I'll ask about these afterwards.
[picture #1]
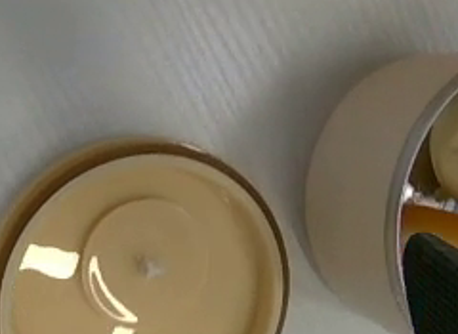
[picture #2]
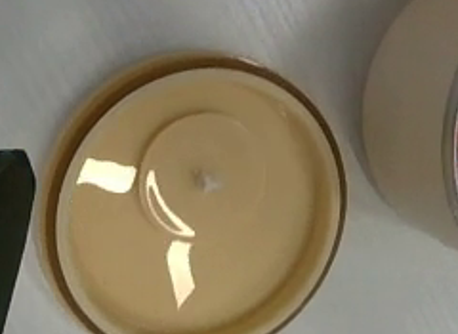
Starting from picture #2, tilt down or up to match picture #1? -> Up
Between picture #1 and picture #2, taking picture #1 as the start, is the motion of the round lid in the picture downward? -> No
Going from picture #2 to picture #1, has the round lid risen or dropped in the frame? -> Dropped
